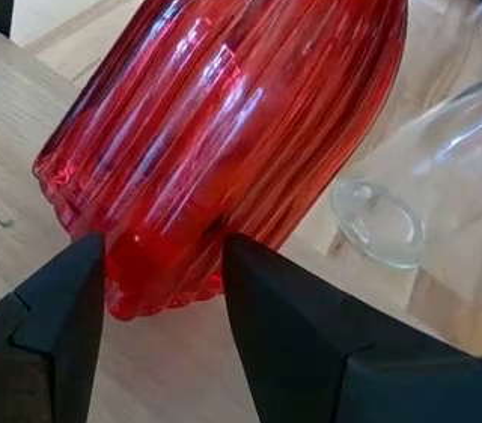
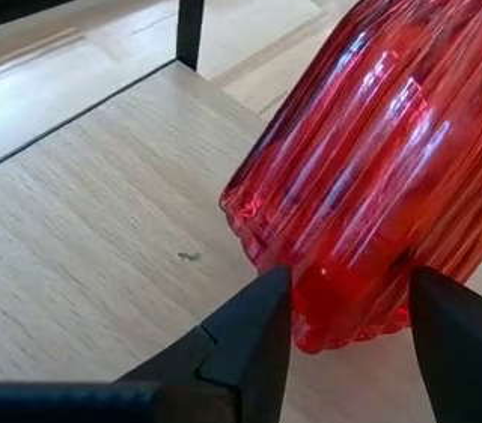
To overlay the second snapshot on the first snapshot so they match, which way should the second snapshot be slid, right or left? Left
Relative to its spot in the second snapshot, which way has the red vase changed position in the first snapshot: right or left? Left
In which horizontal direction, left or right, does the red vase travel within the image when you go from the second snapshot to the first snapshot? Left
